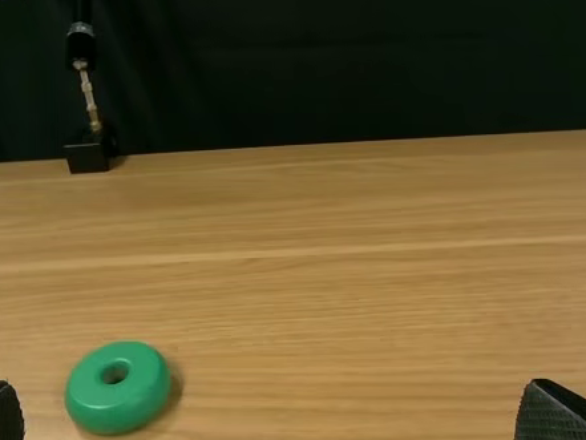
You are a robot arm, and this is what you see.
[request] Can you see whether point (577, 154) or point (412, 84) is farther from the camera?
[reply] point (412, 84)
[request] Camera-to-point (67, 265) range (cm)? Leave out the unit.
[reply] 41.9
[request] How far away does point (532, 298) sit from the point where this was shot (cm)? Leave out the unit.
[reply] 36.1
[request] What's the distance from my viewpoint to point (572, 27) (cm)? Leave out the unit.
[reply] 67.7
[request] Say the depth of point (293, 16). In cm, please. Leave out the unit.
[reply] 66.1
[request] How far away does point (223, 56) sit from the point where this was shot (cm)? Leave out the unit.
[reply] 68.3
